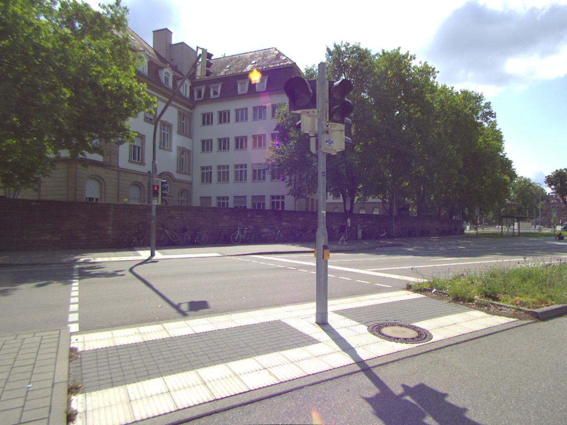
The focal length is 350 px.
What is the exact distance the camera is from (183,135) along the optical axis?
41377 millimetres

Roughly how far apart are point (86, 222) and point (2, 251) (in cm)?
370

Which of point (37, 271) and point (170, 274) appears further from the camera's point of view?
point (37, 271)

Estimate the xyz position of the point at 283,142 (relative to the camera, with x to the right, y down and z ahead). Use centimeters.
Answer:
(-3, -623, 3244)

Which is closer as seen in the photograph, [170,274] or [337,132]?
[337,132]

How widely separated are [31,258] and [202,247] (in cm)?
733

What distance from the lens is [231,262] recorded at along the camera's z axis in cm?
1192

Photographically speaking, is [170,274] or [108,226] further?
[108,226]

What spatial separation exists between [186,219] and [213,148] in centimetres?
2170

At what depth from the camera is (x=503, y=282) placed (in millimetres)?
6881

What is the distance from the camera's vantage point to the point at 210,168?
135ft

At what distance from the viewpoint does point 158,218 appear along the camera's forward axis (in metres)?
19.9

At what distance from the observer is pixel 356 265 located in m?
10.9

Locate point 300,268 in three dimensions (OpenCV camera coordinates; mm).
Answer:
(504, 1613, 10330)

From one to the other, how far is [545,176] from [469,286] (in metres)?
69.6

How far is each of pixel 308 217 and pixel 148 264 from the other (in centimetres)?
1701

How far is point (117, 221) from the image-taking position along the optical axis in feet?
60.8

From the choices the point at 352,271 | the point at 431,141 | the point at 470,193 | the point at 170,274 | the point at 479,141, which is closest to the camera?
the point at 170,274

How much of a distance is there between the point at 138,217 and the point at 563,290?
18.3 meters

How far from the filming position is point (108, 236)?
18321mm

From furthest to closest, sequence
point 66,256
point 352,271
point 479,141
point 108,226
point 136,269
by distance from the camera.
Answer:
point 479,141 > point 108,226 > point 66,256 > point 136,269 > point 352,271

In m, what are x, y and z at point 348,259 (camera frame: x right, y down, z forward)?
(2.49, 1.73, 13.35)

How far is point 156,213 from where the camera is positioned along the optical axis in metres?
19.9
